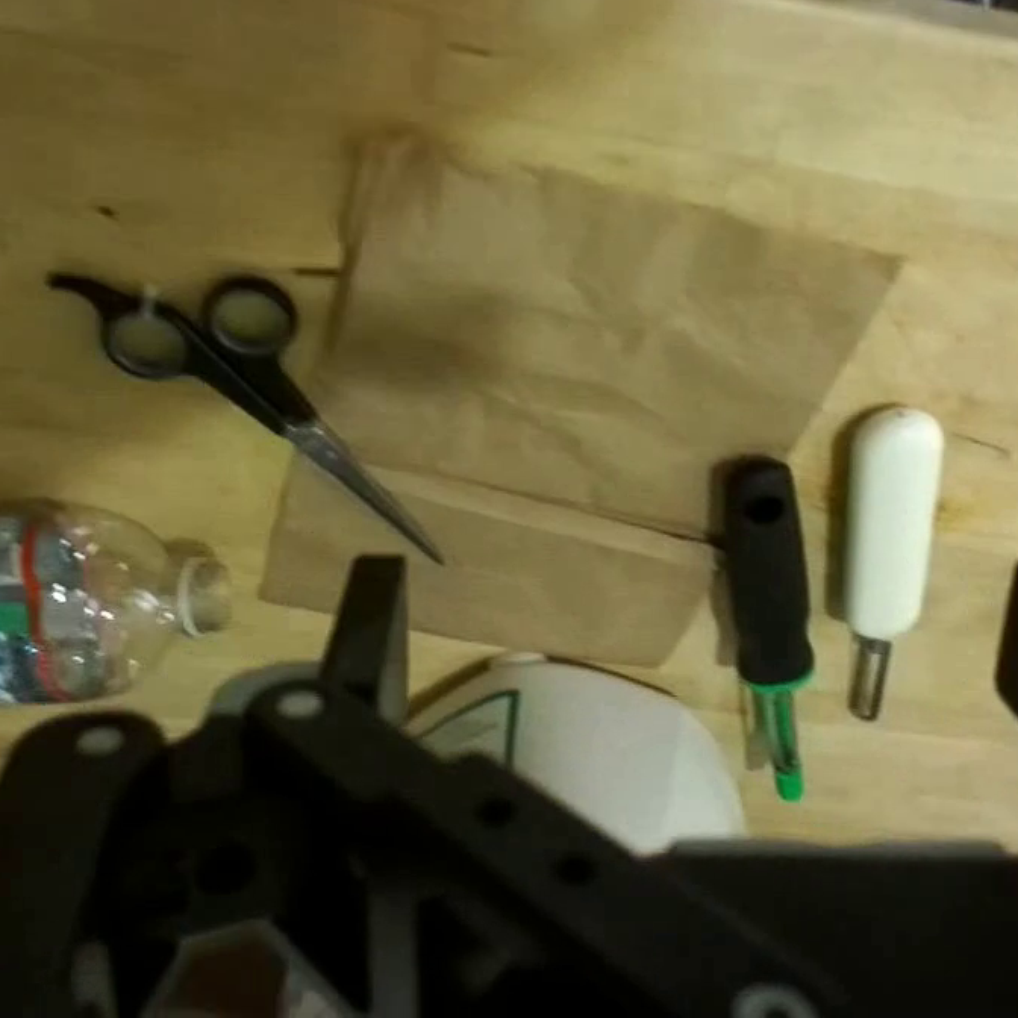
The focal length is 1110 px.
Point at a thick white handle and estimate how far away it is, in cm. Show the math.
Position in the image: (897, 440)
Endpoints: (847, 519), (933, 527)
Apparent span = sqrt((933 - 847)^2 + (527 - 519)^2) = 86 px
Physical span: about 3.0 cm
Depth = focal length * physical span / apparent span = 1110 * 3.0 / 86 = 38.7 cm
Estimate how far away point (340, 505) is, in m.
0.405
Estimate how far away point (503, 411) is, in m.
0.373
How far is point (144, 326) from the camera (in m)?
0.348
